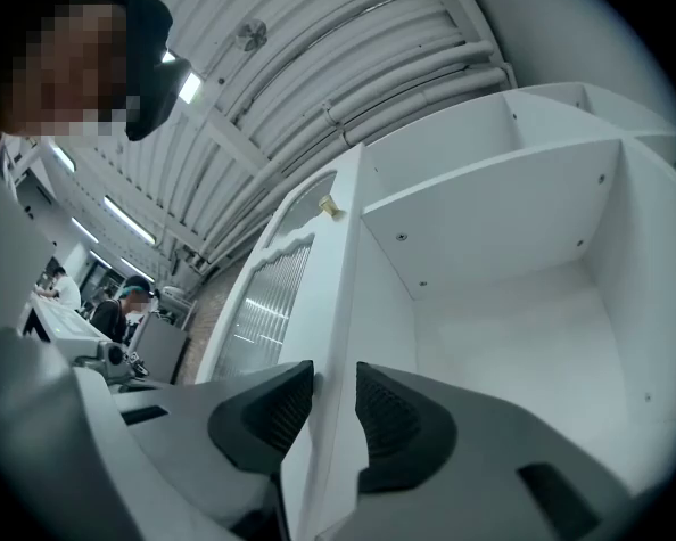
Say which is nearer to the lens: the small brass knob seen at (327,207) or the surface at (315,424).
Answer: The closer one is the surface at (315,424).
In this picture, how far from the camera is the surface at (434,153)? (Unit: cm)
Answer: Approximately 36.6 cm.
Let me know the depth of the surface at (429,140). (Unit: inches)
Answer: The camera is 13.6 in from the surface at (429,140).
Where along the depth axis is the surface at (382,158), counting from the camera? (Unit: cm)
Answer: 40.9 cm from the camera.
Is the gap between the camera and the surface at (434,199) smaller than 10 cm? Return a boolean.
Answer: False
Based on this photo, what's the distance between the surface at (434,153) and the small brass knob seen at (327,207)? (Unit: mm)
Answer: Looks like 385 mm.
